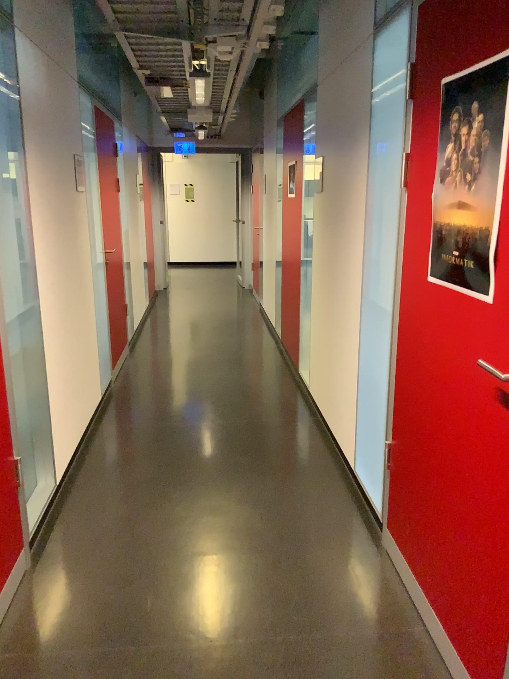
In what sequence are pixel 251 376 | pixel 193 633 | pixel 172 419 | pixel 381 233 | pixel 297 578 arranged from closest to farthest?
pixel 193 633
pixel 297 578
pixel 381 233
pixel 172 419
pixel 251 376

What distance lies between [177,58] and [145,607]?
310 centimetres

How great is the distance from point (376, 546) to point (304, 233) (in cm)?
263

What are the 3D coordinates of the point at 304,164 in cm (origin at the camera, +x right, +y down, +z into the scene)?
(38, -125, 420)

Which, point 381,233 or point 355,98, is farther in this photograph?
point 355,98

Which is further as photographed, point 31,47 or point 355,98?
point 355,98

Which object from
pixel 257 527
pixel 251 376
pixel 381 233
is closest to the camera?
pixel 381 233

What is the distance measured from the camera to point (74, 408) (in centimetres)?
311

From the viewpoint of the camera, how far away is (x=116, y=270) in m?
4.46

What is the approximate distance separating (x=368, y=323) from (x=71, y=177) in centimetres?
176

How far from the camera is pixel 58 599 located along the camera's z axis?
210 centimetres

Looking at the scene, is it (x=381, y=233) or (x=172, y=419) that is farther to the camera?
(x=172, y=419)

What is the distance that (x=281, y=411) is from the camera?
392 centimetres

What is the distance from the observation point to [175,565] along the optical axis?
2299mm

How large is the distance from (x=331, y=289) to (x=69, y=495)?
1.82 metres

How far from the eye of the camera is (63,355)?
2869mm

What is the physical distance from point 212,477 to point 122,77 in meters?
2.90

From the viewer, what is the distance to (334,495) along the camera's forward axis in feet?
9.29

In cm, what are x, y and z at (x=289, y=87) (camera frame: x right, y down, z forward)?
(27, -188, 434)

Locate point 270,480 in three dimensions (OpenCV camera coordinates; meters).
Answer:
(0.09, 0.79, 3.00)

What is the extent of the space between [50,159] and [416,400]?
205 cm

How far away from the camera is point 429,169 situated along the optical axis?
6.07 feet

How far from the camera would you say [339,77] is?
287cm
